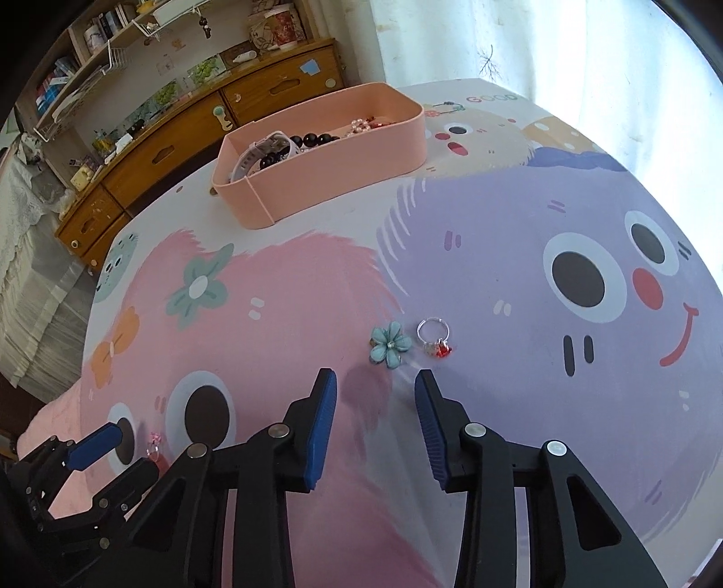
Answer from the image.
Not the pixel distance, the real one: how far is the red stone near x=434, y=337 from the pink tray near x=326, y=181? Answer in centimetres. Just about 13.7 cm.
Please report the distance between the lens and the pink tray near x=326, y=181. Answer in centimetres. Close to 18.8 cm.
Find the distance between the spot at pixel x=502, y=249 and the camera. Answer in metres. Its depth is about 0.157 m.
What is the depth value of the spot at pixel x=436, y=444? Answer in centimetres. 7.9 cm or so.
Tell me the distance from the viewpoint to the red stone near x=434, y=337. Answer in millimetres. The camera is 140 mm from the red stone near x=434, y=337.
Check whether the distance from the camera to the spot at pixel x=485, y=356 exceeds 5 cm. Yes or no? Yes.
